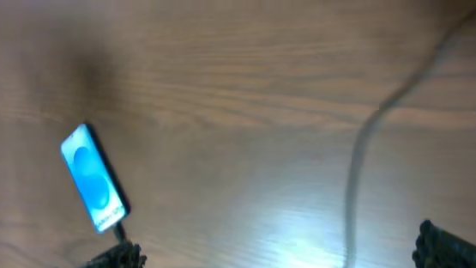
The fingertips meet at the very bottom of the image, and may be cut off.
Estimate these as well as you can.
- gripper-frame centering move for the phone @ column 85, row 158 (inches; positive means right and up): [-11, -4]
